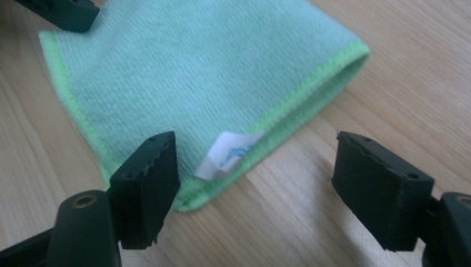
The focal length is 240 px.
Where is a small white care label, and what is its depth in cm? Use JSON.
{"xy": [232, 145], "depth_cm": 10.3}
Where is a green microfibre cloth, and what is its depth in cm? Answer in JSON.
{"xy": [200, 69], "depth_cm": 11.8}
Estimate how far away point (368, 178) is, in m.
0.07
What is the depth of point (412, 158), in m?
0.11
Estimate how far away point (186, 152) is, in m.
0.10
